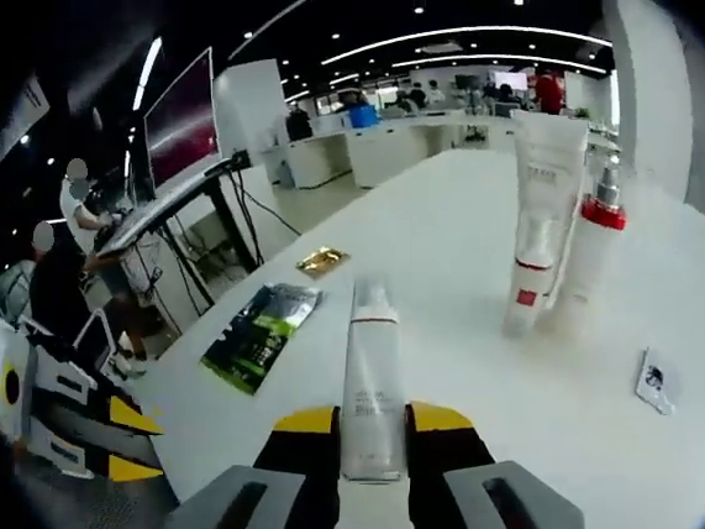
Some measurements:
<question>If I drag the white tube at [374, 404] straight toward the bottle at [531, 278], which way does it move in the image, left or right?
[a] left
[b] right</question>
<answer>[b]</answer>
<question>Would the horizontal pixel coordinate of the centre be larger than that of the bottle at [531, 278]?
[a] yes
[b] no</question>
<answer>[b]</answer>
